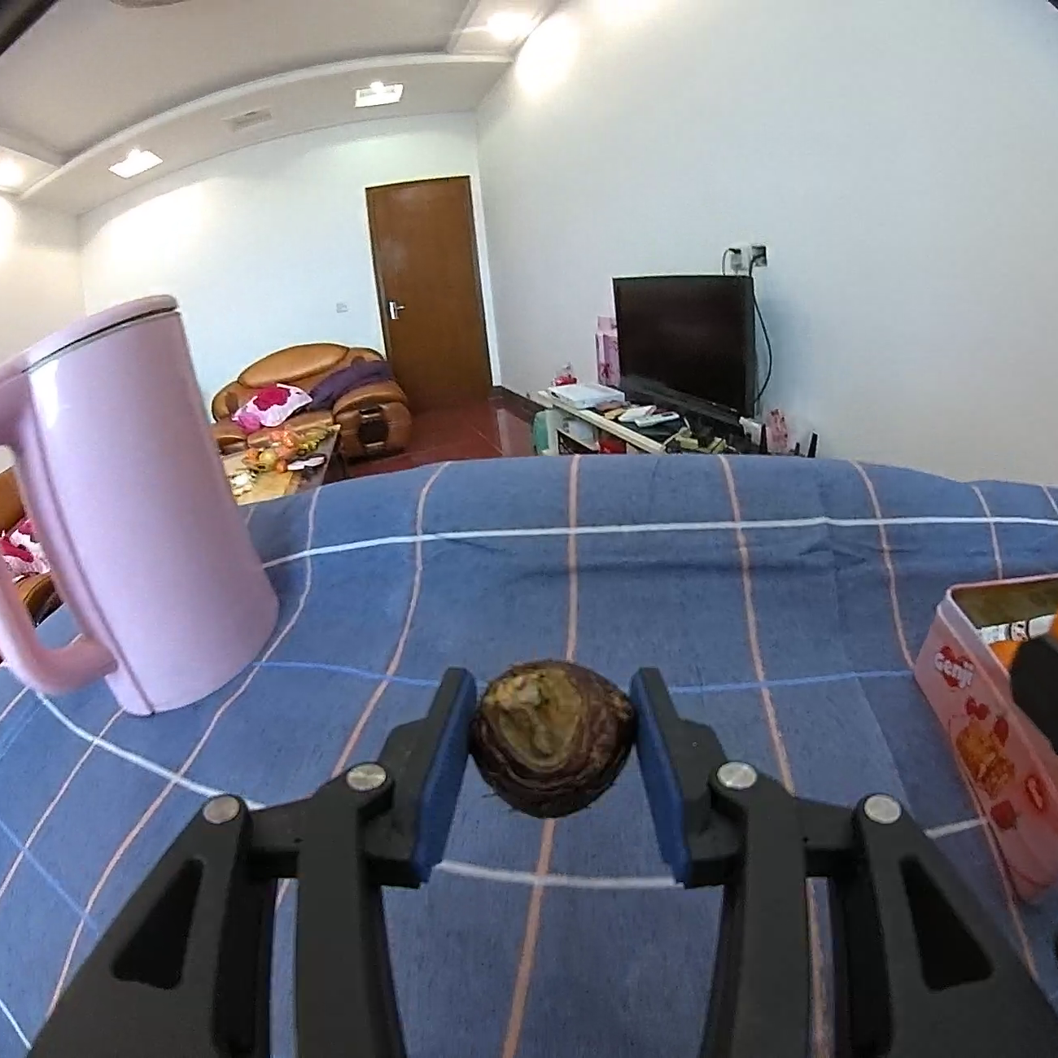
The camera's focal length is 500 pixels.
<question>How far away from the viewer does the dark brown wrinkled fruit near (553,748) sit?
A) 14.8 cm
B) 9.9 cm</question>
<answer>B)</answer>
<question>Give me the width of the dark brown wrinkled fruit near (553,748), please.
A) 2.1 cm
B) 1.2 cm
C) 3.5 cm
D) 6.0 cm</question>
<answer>C)</answer>
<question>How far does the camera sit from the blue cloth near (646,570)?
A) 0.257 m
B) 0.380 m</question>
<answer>A)</answer>
